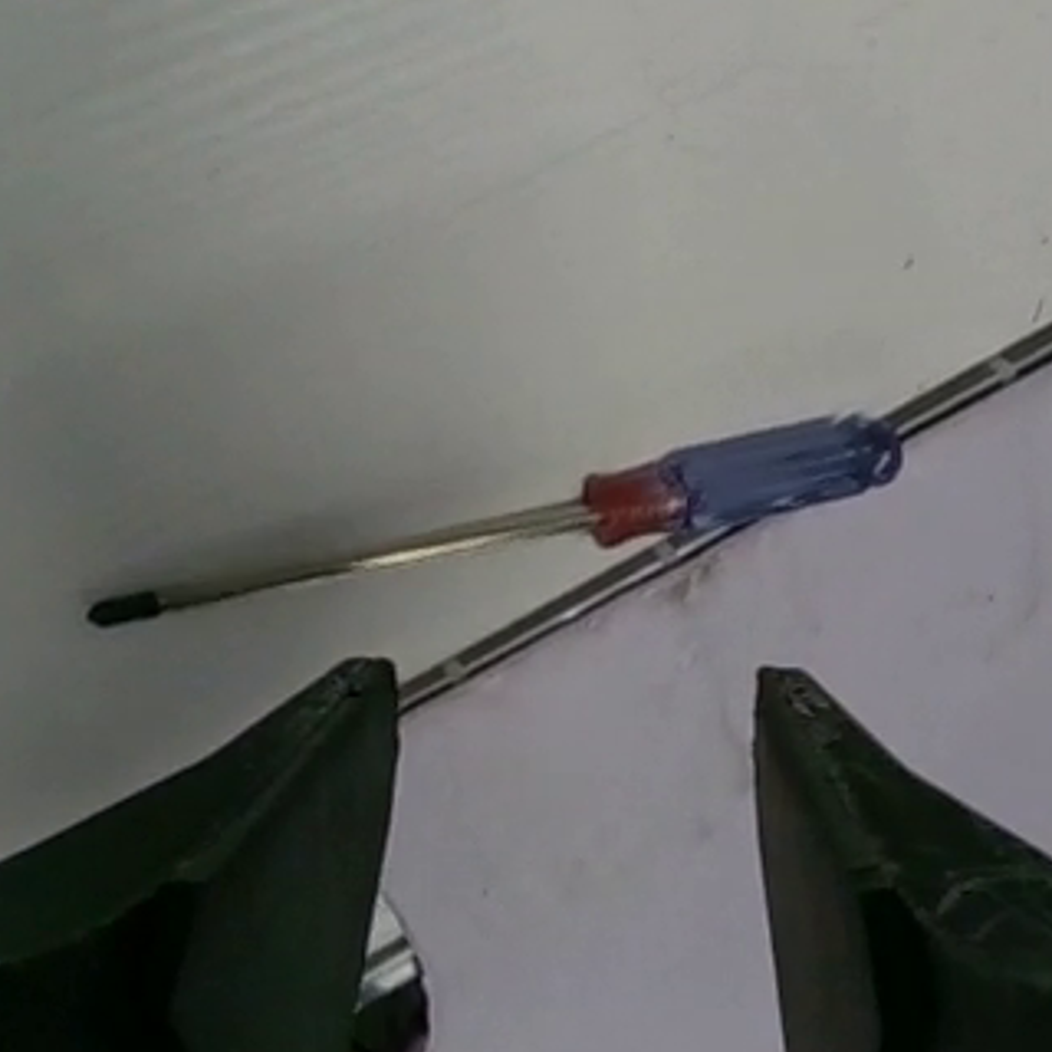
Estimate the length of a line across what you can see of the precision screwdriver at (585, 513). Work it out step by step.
Actual span ≈ 17.0 cm
Opposite edges: (94, 623), (900, 444)
Span in the image = √((900 - 94)² + (623 - 444)²) = 826 px
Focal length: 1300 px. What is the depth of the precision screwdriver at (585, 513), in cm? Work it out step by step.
Distance from the camera = focal length × actual span / span in the image = 1300 × 17.0 / 826 = 26.8 cm
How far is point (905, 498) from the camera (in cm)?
31.4
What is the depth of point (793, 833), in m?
0.113
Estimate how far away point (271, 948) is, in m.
0.101
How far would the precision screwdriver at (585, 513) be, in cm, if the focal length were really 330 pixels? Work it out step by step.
Distance from the camera = focal length × actual span / span in the image = 330 × 17.0 / 826 = 6.8 cm
